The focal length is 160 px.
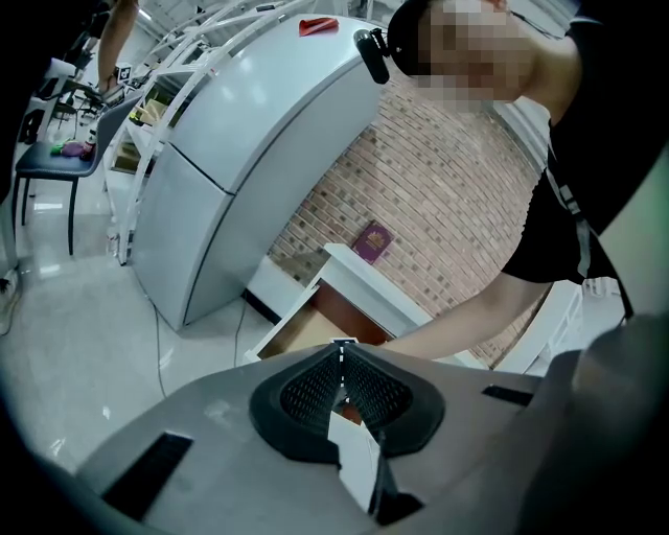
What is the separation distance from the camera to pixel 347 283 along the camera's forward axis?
1.321 ft

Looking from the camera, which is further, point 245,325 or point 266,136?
point 245,325

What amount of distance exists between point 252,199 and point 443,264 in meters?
1.081

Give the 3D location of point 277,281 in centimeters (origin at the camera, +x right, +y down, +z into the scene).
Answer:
(-39.5, 9.4, 98.4)

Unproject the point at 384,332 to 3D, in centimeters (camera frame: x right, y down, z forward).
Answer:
(13.7, 19.8, 44.5)

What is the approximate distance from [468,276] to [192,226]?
145.7 centimetres

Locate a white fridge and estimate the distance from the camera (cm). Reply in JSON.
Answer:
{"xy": [241, 145], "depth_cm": 32.8}

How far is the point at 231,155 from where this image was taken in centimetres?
33.3

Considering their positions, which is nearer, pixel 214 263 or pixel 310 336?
pixel 310 336

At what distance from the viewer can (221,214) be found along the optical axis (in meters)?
0.398

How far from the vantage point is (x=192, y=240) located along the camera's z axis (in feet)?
1.293

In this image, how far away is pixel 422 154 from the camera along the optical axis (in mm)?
800

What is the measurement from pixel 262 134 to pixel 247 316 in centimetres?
95.4

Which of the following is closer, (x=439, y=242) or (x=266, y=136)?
(x=266, y=136)

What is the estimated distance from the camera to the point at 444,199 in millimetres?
838

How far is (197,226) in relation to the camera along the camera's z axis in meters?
0.383

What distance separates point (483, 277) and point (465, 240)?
31.9 centimetres

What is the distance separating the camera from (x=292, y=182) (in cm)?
61.6
